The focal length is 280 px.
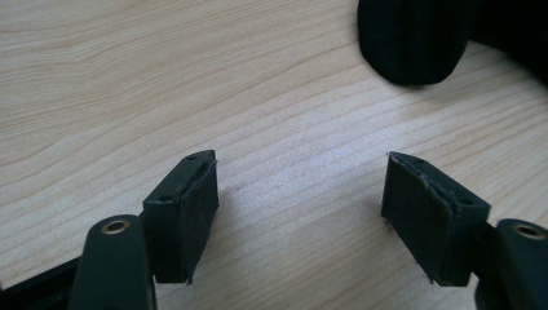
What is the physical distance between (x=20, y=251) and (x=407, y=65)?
178mm

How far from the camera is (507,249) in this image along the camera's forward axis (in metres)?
0.054

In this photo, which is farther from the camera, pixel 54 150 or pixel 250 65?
pixel 250 65

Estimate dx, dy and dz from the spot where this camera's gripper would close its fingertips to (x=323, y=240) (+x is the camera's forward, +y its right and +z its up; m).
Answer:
(-0.014, 0.008, -0.023)

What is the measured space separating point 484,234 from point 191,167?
0.075m

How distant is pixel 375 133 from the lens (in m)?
0.123

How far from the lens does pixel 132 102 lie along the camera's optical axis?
131 millimetres

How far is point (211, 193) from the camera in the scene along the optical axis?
0.283 ft

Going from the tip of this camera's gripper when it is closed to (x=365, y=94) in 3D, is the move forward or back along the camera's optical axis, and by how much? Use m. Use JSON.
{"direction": "forward", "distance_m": 0.021}

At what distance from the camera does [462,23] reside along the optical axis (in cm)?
13.6

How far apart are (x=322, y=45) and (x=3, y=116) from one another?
0.157m

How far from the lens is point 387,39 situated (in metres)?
0.147

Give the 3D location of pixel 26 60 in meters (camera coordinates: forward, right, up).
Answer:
(0.145, -0.129, 0.050)

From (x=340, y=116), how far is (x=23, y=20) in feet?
0.616

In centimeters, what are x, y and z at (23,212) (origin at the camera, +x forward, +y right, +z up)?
(10.4, -9.4, -2.1)

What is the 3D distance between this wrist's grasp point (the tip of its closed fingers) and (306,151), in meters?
0.011

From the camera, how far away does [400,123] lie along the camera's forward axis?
0.126 m

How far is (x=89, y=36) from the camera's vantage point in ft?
0.507

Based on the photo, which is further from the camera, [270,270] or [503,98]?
[503,98]

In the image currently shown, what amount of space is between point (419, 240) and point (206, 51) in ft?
0.432

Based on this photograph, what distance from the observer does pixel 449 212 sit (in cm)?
6.3

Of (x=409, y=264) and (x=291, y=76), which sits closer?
(x=409, y=264)

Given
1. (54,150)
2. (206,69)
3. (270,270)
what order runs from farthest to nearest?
(206,69)
(54,150)
(270,270)

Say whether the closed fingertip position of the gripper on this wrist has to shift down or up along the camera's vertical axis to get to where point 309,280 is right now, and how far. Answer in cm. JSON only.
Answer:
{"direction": "down", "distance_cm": 3.5}

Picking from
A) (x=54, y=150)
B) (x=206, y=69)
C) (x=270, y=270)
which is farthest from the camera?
(x=206, y=69)

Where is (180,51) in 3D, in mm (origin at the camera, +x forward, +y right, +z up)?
(149, -50, 56)

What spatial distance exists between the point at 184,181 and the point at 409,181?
61 mm
